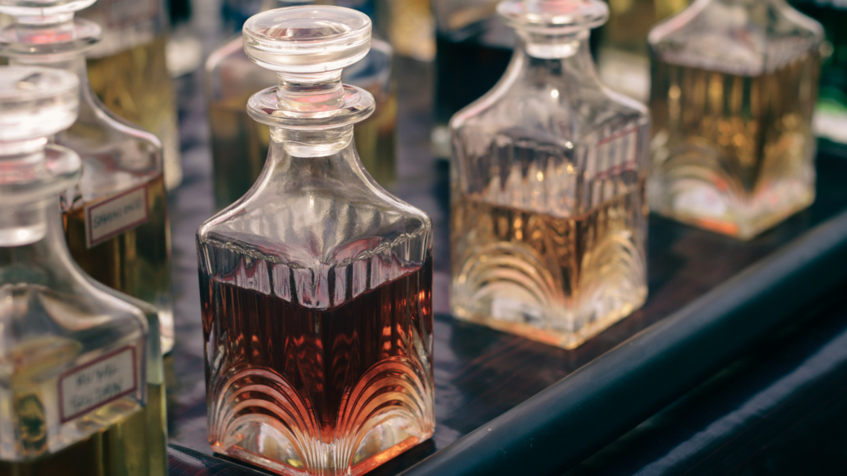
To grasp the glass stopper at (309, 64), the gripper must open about 5.5 centimeters.
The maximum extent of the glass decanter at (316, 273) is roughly 22.3 centimeters.
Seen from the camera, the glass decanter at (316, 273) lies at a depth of 84.6 centimeters.
